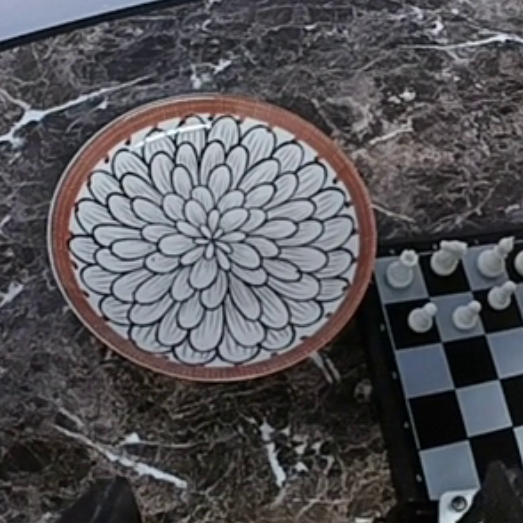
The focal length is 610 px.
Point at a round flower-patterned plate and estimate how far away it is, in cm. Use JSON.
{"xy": [214, 217], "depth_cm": 40.7}
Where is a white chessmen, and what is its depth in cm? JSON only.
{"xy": [401, 271], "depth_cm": 38.6}
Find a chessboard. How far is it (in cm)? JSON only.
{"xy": [514, 385], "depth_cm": 35.7}
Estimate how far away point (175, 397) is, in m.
0.34
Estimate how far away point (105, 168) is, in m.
0.40
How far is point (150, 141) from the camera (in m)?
0.42
